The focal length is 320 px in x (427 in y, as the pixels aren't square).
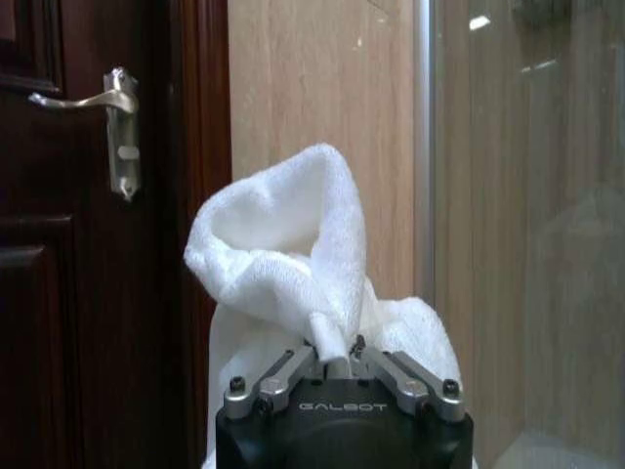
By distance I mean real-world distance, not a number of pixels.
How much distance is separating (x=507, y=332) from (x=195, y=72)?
1.200 meters

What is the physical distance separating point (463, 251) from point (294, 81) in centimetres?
66.2

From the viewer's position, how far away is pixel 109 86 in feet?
1.581

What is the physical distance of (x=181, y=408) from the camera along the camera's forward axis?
1.643ft

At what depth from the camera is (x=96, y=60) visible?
1.551ft

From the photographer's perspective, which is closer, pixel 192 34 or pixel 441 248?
pixel 192 34

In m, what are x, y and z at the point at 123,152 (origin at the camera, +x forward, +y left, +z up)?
(0.495, 0.293, 0.096)

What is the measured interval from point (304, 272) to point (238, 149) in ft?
1.145

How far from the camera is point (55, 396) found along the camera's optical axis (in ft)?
1.506

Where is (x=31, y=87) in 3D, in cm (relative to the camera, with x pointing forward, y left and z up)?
(43.2, 37.7, 14.8)

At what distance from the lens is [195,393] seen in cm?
47.8

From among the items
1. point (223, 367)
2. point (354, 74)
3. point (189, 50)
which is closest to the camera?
point (223, 367)

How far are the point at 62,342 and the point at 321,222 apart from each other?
1.497 ft

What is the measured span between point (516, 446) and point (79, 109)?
1507mm

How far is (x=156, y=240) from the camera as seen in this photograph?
0.527m

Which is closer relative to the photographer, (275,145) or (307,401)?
(307,401)

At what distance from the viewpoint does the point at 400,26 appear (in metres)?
0.752

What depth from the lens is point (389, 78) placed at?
728 mm

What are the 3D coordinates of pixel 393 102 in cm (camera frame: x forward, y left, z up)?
(74.0, -18.2, 23.2)

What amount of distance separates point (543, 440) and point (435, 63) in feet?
3.947

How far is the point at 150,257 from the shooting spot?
0.524 m

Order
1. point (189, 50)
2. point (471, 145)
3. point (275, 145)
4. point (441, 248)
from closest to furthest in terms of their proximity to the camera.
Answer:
point (189, 50), point (275, 145), point (441, 248), point (471, 145)

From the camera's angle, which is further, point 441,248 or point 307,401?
point 441,248
